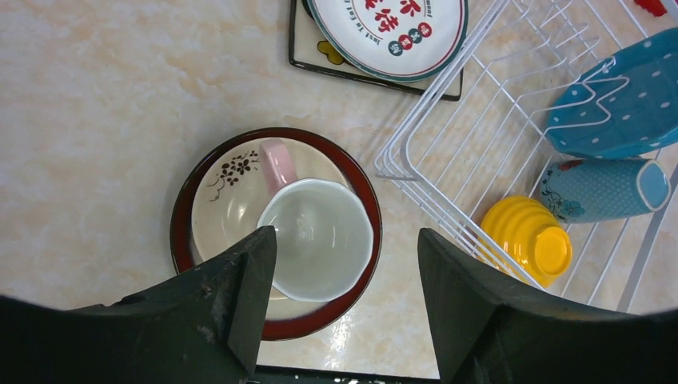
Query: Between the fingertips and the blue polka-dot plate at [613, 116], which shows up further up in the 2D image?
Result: the blue polka-dot plate at [613, 116]
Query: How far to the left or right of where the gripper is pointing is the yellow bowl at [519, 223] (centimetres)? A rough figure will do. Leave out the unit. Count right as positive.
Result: +20
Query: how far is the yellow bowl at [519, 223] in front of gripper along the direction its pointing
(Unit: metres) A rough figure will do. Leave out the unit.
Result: 0.14
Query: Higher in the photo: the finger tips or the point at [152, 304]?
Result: the finger tips
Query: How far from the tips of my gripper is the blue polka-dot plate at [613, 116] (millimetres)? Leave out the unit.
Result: 413
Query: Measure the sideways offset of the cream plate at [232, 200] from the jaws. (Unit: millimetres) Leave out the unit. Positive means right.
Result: -105
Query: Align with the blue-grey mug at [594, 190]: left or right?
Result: right
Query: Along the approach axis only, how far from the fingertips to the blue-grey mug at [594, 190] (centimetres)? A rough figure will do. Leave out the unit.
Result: 17
